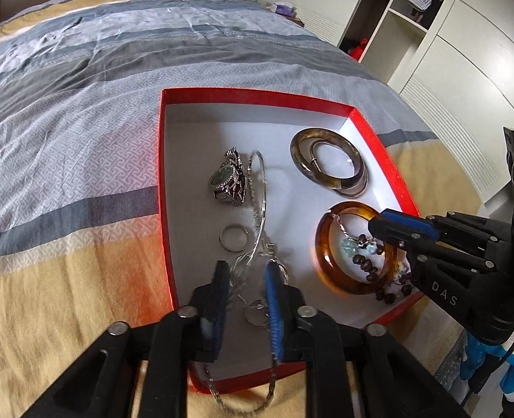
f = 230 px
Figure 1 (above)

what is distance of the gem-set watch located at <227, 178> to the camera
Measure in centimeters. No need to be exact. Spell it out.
sixteen centimetres
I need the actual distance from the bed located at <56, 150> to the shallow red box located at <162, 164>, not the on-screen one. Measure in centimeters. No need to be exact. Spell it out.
thirteen centimetres
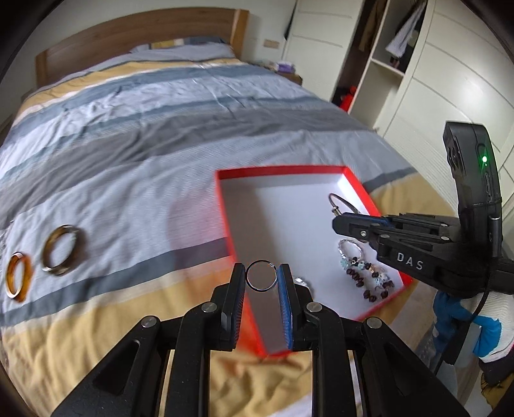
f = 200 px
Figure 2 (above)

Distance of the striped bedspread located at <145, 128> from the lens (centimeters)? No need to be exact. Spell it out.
thirty-four centimetres
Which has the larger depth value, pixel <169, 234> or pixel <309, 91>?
pixel <309, 91>
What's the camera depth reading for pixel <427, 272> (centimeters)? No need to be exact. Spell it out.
eight centimetres
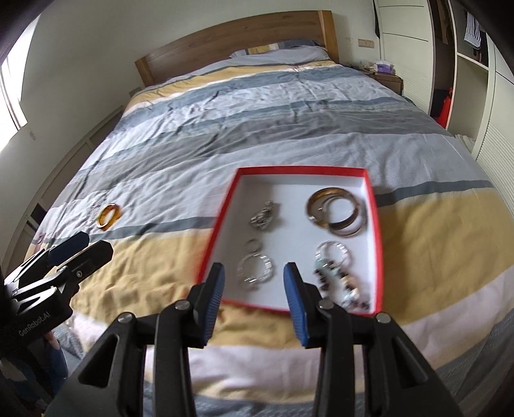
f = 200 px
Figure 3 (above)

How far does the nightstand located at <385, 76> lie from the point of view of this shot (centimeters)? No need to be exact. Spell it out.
one hundred four centimetres
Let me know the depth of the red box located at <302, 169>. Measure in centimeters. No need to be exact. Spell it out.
twenty-nine centimetres
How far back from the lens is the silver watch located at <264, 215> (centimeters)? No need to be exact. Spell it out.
twenty-nine centimetres
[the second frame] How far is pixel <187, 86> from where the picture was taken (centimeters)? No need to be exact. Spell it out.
fifty-six centimetres
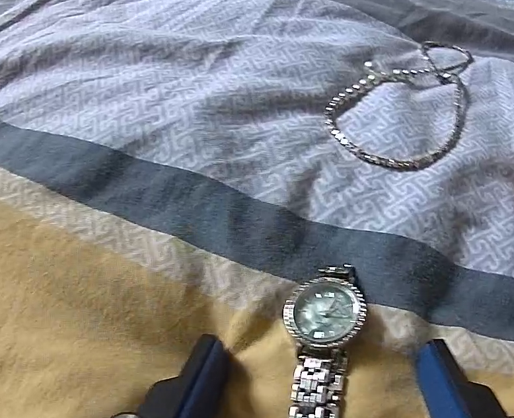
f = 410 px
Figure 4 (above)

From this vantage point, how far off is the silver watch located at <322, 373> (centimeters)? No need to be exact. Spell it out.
ten centimetres
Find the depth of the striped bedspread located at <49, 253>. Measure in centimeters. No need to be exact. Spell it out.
twelve centimetres
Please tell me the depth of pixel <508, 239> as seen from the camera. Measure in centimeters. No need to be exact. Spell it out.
thirteen centimetres
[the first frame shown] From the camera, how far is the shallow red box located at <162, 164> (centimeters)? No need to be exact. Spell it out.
thirteen centimetres
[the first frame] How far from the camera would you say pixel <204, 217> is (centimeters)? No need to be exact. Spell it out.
fifteen centimetres
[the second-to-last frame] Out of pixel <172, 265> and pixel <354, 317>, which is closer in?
pixel <354, 317>
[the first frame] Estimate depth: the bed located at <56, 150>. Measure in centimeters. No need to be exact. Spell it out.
fourteen centimetres
